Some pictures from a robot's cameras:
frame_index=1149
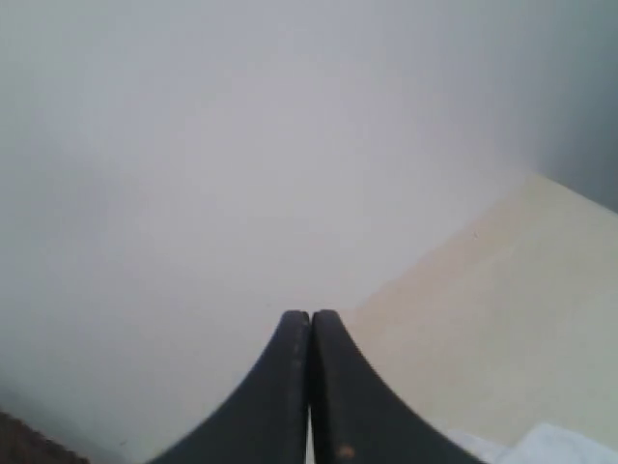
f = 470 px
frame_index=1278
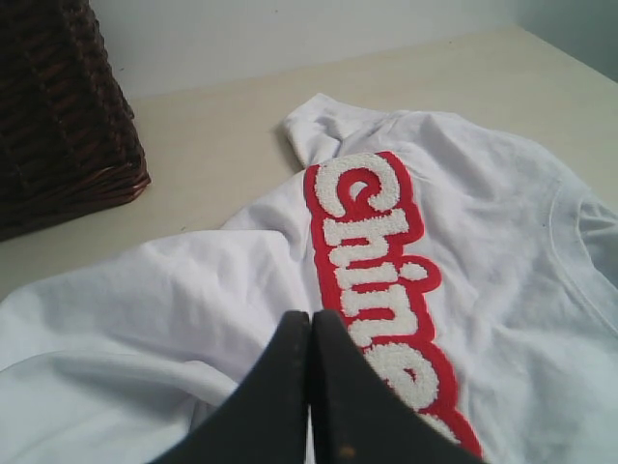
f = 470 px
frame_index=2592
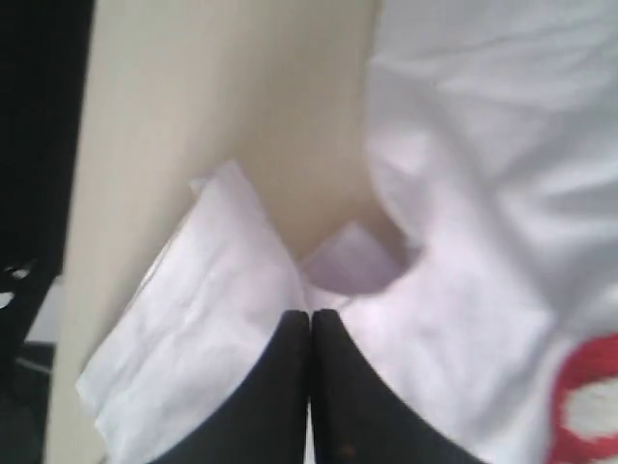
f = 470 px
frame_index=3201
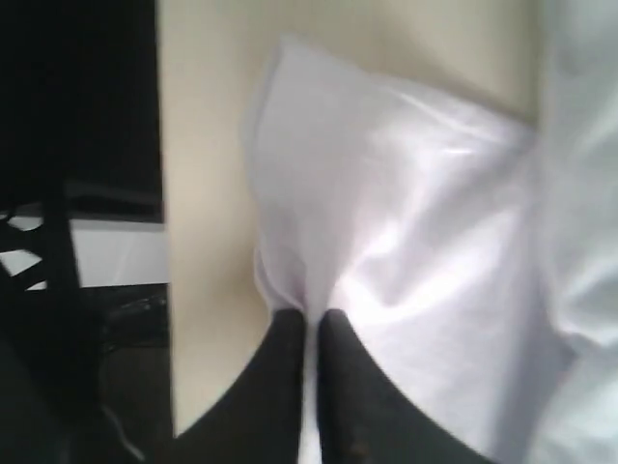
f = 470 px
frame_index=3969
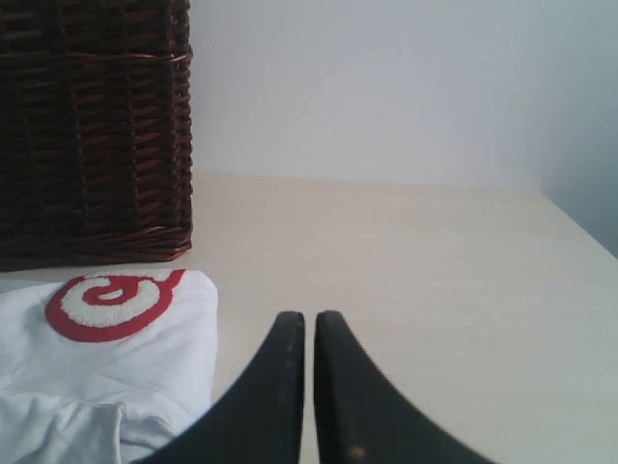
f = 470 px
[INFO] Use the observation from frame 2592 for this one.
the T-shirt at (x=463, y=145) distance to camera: 19.5 centimeters.
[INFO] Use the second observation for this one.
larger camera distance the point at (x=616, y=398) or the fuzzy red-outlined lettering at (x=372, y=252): The fuzzy red-outlined lettering at (x=372, y=252).
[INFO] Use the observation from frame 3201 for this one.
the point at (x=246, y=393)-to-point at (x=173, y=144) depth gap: 8.5 centimeters.
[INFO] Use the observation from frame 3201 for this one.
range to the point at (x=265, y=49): 16.1 centimeters.
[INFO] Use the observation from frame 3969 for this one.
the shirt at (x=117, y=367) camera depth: 33.0 centimeters.
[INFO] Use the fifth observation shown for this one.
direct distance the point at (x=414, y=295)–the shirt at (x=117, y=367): 28.4 centimeters.
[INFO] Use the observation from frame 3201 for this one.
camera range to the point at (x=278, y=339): 9.9 centimeters.
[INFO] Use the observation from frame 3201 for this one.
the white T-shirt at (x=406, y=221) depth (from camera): 15.7 centimeters.
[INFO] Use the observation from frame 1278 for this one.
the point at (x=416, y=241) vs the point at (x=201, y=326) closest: The point at (x=201, y=326).
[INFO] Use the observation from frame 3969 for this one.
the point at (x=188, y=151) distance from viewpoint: 45.4 centimeters.
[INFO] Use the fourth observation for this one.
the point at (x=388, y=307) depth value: 15.6 centimeters.
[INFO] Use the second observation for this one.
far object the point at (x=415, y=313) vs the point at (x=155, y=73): The point at (x=155, y=73).
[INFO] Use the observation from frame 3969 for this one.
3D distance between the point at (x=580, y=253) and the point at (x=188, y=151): 48.6 centimeters.
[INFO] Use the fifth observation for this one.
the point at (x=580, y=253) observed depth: 59.6 centimeters.
